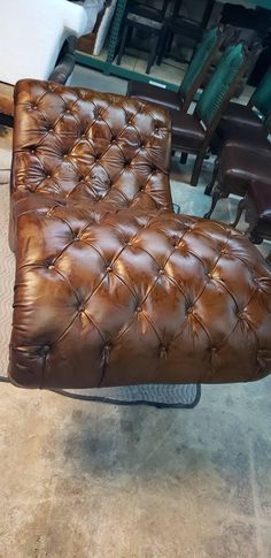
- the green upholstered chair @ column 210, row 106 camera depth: 150 in
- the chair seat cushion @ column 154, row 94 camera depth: 158 in
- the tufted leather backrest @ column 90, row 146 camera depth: 107 in
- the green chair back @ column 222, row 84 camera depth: 146 in
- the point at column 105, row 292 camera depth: 79 in
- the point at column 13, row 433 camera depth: 92 in
